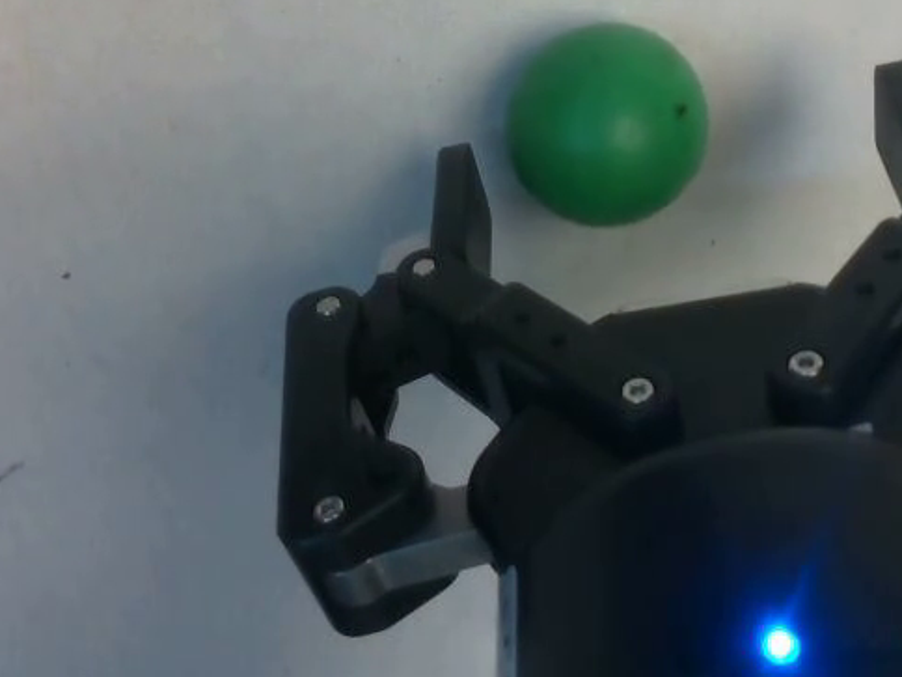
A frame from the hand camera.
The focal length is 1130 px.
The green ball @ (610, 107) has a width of 4 centimeters.
